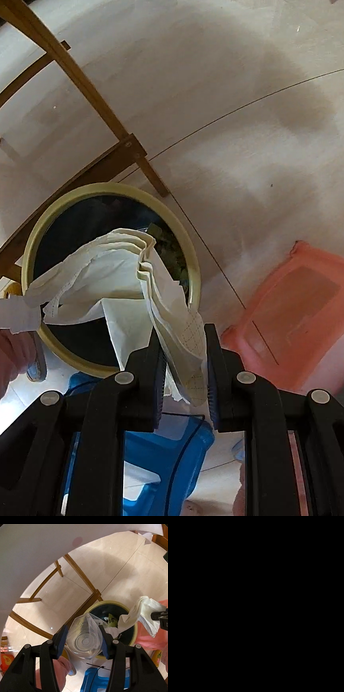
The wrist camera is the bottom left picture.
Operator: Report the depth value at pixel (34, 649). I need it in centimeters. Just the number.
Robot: 6.5
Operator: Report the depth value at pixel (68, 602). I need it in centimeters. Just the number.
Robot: 70.0
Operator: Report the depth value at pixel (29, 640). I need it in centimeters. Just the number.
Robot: 67.9
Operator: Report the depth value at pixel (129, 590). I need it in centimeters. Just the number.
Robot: 55.0
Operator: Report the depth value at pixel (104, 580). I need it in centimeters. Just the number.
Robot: 62.0
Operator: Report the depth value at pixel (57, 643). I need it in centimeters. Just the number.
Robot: 7.6
